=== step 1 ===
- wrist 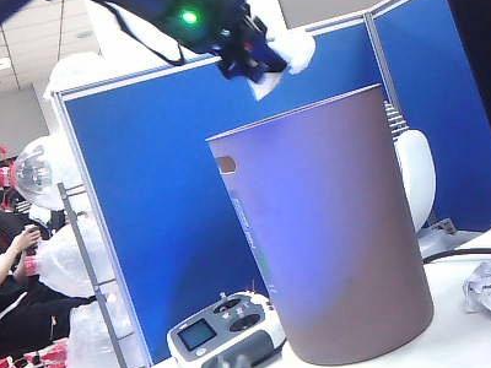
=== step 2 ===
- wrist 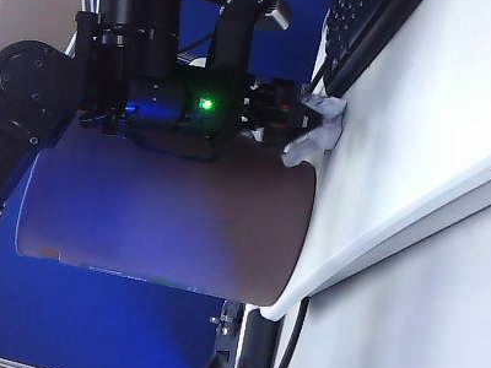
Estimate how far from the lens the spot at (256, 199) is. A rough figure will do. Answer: 538 millimeters
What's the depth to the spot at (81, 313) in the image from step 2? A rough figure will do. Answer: 878 millimeters
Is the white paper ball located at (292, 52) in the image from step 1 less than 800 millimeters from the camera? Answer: yes
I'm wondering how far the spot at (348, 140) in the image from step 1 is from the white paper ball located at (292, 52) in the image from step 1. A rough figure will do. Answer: 97 millimeters
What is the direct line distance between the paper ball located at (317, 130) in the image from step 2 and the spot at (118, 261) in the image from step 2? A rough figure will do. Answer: 223 millimeters
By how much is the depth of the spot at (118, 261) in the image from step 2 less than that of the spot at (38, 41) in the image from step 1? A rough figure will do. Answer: 4380 millimeters
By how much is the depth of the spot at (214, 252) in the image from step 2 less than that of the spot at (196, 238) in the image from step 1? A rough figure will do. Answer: 384 millimeters
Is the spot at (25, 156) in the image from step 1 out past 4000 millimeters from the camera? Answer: no
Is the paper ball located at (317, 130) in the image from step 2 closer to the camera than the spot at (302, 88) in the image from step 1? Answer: yes
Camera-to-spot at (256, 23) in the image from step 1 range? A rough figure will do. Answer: 496 millimeters
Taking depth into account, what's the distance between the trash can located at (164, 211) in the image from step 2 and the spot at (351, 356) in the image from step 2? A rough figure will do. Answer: 208 millimeters
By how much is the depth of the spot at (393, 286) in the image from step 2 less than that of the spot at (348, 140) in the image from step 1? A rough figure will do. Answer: 74 millimeters
